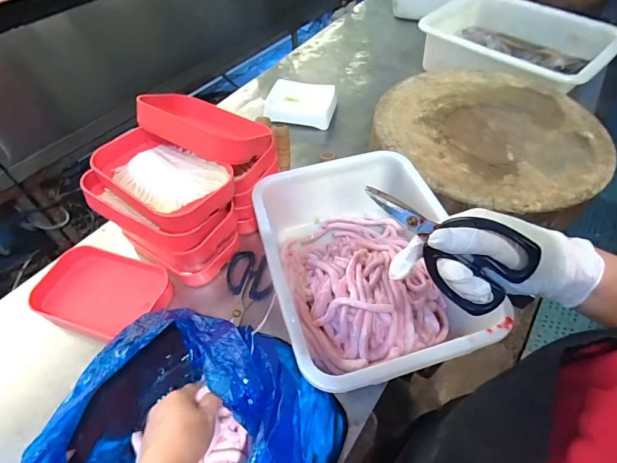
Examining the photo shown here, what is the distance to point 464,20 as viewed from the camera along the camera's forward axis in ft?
3.325

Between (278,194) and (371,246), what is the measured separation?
0.168 m

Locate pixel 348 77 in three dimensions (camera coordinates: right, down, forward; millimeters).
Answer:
(113, -433, 985)

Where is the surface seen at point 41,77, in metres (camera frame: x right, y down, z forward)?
(-0.953, -0.548, 1.249)

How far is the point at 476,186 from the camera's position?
0.554 metres

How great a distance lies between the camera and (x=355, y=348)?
1.392ft

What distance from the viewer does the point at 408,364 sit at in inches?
14.75

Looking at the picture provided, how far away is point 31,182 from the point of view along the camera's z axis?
3.317ft

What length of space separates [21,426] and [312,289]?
40.7 centimetres

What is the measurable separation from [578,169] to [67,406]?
2.583 feet

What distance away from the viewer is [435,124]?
0.657 m

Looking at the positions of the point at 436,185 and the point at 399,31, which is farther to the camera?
the point at 399,31

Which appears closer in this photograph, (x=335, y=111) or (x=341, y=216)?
(x=341, y=216)

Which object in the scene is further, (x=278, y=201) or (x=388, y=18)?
(x=388, y=18)

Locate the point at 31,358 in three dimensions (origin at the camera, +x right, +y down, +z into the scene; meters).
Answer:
(-0.390, 0.180, 0.493)

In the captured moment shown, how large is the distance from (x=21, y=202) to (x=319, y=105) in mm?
903

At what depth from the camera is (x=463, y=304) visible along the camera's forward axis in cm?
35.2

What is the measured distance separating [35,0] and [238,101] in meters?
0.551

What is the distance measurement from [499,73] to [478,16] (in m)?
0.384

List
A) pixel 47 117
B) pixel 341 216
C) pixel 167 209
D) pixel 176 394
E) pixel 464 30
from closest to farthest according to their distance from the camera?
pixel 176 394
pixel 167 209
pixel 341 216
pixel 464 30
pixel 47 117

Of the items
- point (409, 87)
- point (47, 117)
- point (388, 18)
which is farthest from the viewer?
point (47, 117)

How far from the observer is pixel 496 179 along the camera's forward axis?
0.566m

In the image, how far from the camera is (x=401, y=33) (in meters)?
1.184
